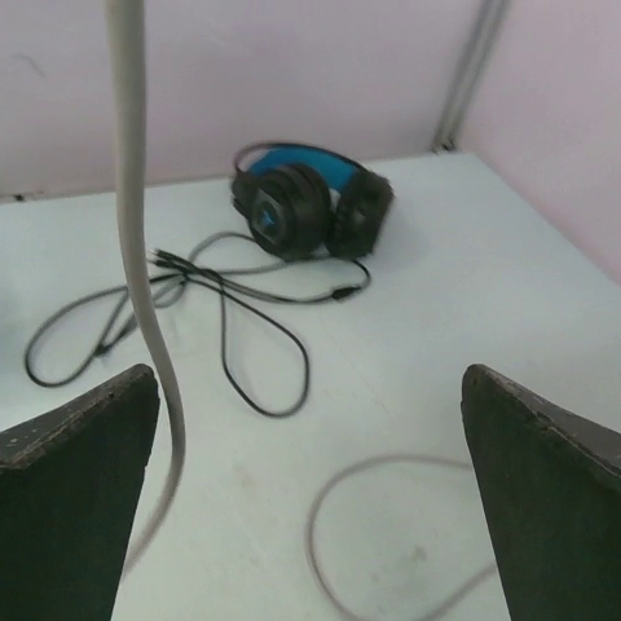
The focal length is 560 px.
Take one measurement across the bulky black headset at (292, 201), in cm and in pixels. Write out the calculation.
True size ≈ 17.4 cm
Endpoints: (233, 201), (391, 201)
Apparent size = 391 − 233 = 158 px
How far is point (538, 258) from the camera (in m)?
0.713
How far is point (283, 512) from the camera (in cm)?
42.5
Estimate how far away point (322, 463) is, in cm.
46.0
